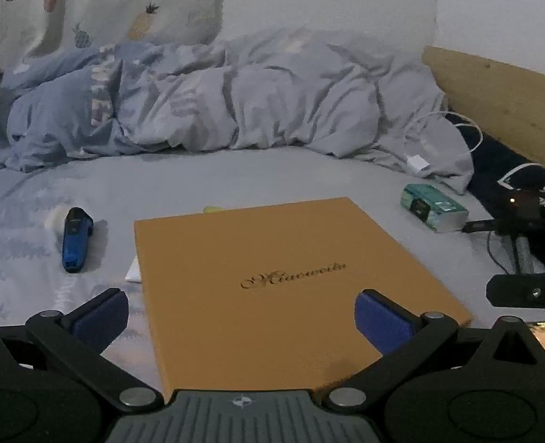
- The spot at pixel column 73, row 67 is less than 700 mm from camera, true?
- no
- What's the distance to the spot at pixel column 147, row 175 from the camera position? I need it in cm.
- Depth: 75.9 cm.
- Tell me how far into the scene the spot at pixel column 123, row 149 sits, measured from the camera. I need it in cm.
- Somewhere near 85.3 cm.
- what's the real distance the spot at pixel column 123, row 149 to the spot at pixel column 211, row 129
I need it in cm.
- 24.3 cm
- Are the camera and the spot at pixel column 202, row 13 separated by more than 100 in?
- no
